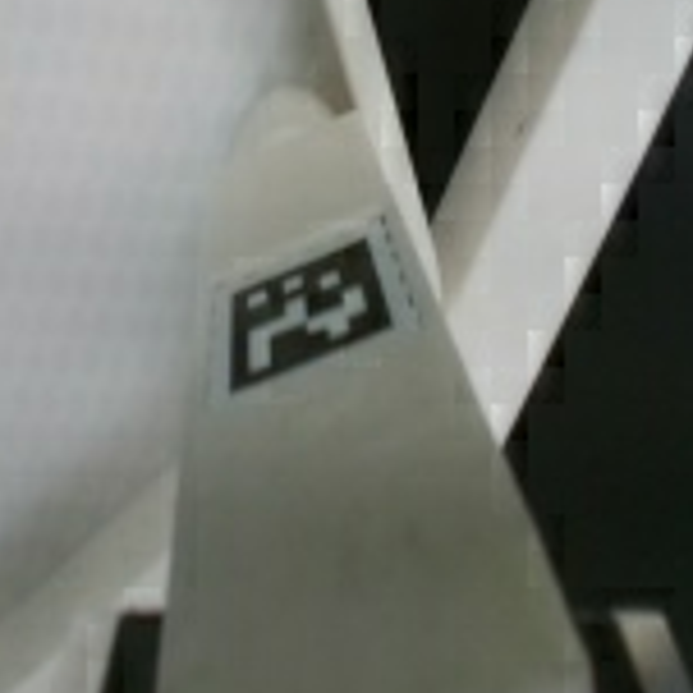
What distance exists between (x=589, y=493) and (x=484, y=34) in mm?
75

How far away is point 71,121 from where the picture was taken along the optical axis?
14.0cm

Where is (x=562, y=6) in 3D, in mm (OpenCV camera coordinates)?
(45, -40, 151)

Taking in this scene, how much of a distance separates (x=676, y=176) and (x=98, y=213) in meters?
0.134

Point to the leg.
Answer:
(337, 470)

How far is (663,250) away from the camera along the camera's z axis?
0.182 m

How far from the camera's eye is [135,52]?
138mm

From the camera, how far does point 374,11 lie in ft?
0.535

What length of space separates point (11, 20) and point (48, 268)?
2.9 centimetres

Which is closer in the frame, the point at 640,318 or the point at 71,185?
the point at 71,185

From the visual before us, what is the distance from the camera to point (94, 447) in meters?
0.157

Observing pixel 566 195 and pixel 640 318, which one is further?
pixel 640 318

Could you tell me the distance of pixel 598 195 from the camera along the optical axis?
0.149 m

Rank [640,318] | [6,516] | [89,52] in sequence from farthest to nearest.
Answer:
1. [640,318]
2. [6,516]
3. [89,52]

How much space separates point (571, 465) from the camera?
0.192 m

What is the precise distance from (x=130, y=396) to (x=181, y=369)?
0.012 metres

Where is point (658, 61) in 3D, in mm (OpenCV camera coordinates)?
(61, -31, 144)

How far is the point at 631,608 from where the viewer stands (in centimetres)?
20.3
